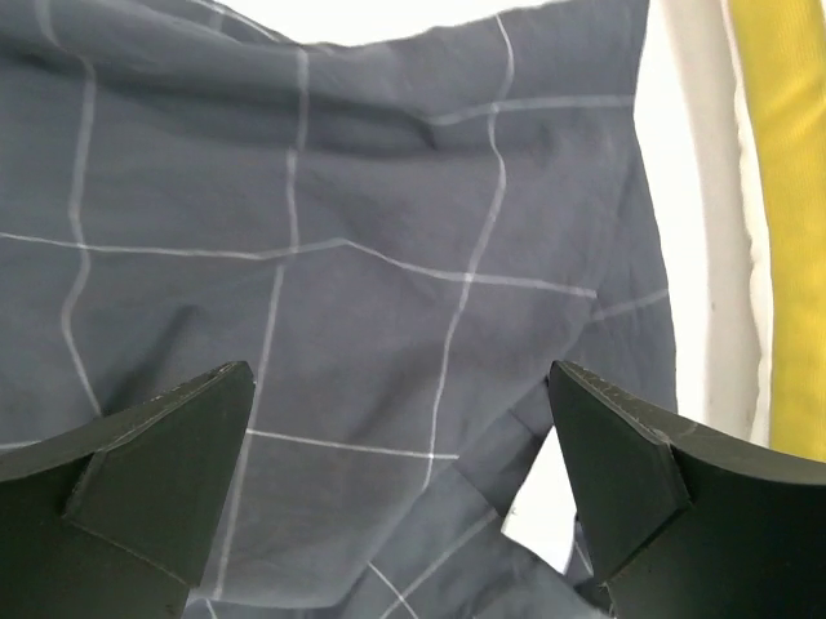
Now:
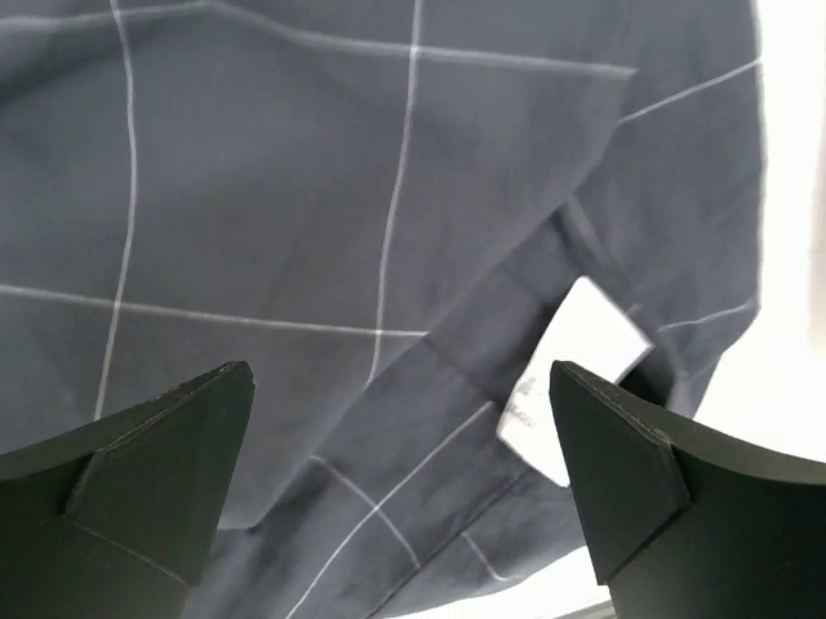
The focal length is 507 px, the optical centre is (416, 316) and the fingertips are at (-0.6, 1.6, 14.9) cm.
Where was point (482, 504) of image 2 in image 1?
[489, 595]
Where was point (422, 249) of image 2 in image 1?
[458, 398]
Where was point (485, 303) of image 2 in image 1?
[497, 436]
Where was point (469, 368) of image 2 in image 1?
[482, 484]
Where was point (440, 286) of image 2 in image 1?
[470, 423]
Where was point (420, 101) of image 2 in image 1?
[468, 306]
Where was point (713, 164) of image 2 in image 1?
[643, 348]
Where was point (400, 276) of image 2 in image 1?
[445, 415]
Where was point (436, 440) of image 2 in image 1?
[453, 539]
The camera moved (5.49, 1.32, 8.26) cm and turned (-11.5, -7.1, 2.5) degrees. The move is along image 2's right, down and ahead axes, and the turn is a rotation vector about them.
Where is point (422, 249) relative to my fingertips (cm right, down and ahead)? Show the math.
Same point in image 1: (458, 398)
Lens distortion: small
Without the rotation = (458, 398) rotated by (11.5, 7.1, -2.5) degrees = (523, 293)
Shift in x = 523 - 422 = 101 px
Pixels from centre = 523 - 416 = 107 px
Depth = (focal length * move right - pixels from centre * move ahead) / shift = (507 * 5.49 - 107 * 8.26) / 101 = (2783.43 - 883.82) / 101 = 1899.61 / 101 = 18.8 cm
Right of the camera = (x - centre x) * depth / focal length = (422 - 416) * 18.8 / 507 = 0.2 cm
Down from the camera = (y - centre y) * depth / focal length = (249 - 316) * 18.8 / 507 = -2.5 cm
Offset = (right, down, depth) - fingertips = (0.2, -2.5, 18.8) - (-0.6, 1.6, 14.9) = (0.8, -4.1, 3.9) cm
Between the fingers? no
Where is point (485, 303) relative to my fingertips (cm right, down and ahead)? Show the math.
Same point in image 1: (497, 436)
Lens distortion: small
Without the rotation = (497, 436) rotated by (11.5, 7.1, -2.5) degrees = (563, 329)
Shift in x = 563 - 485 = 78 px
Pixels from centre = 563 - 416 = 147 px
Depth = (focal length * move right - pixels from centre * move ahead) / shift = (507 * 5.49 - 147 * 8.26) / 78 = (2783.43 - 1214.22) / 78 = 1569.21 / 78 = 20.1 cm
Right of the camera = (x - centre x) * depth / focal length = (485 - 416) * 20.1 / 507 = 2.7 cm
Down from the camera = (y - centre y) * depth / focal length = (303 - 316) * 20.1 / 507 = -0.5 cm
Offset = (right, down, depth) - fingertips = (2.7, -0.5, 20.1) - (-0.6, 1.6, 14.9) = (3.3, -2.1, 5.2) cm
Between the fingers? no
